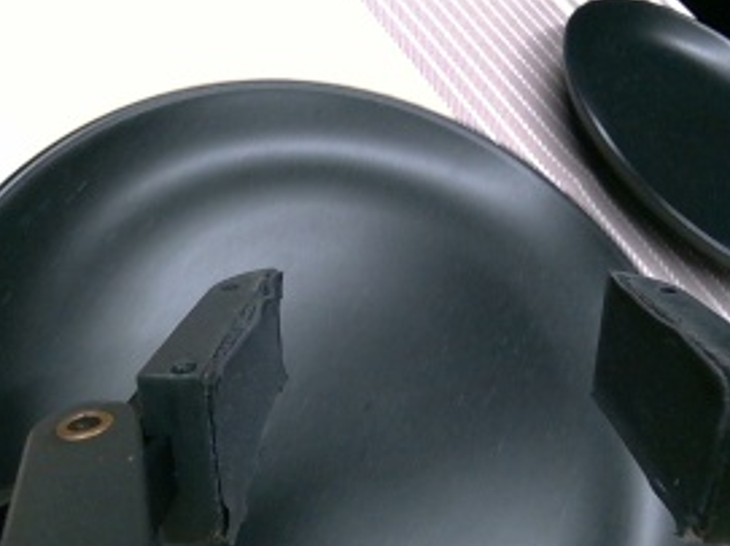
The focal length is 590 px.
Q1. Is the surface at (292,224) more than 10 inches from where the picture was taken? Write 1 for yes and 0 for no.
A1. 0

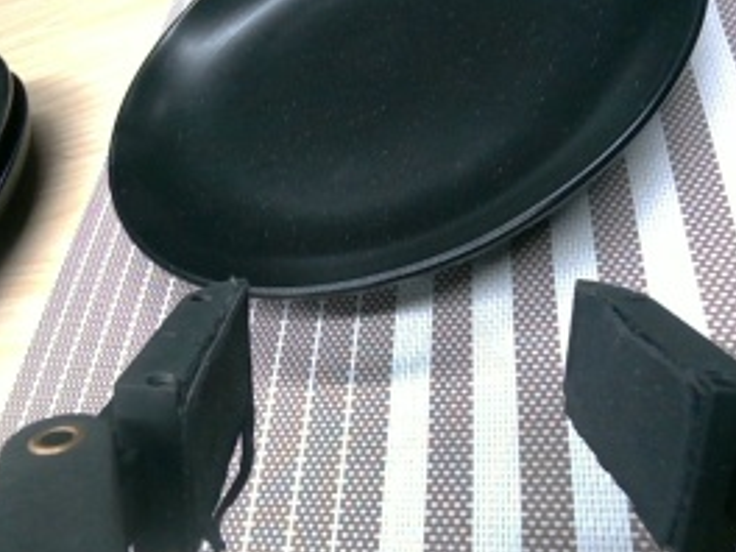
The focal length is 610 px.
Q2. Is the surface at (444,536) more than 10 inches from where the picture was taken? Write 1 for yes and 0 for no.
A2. 0

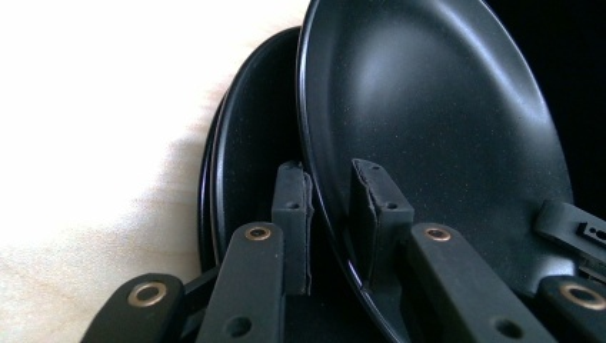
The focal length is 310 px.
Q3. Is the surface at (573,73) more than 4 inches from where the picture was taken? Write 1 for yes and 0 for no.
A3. 1

